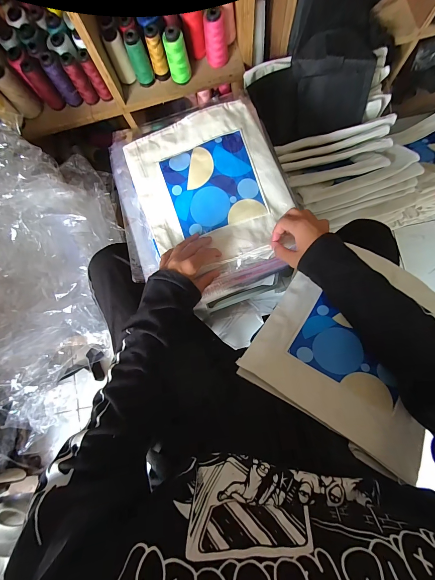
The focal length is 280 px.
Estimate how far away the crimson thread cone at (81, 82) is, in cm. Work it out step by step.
Opposite edges: (64, 53), (94, 104)
Real size ≈ 14.6 cm
Size in pixels = sqrt((94 - 64)^2 + (104 - 53)^2) = 59 px
Depth = focal length * real size / size in pixels = 280 * 14.6 / 59 = 69.3 cm
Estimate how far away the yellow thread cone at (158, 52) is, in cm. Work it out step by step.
Opposite edges: (149, 25), (164, 81)
Real size ≈ 13.8 cm
Size in pixels = sqrt((164 - 149)^2 + (81 - 25)^2) = 58 px
Depth = focal length * real size / size in pixels = 280 * 13.8 / 58 = 66.6 cm
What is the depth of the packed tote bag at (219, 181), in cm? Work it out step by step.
Opposite edges: (184, 117), (238, 258)
Real size ≈ 26.4 cm
Size in pixels = sqrt((238 - 184)^2 + (258 - 117)^2) = 151 px
Depth = focal length * real size / size in pixels = 280 * 26.4 / 151 = 49.0 cm
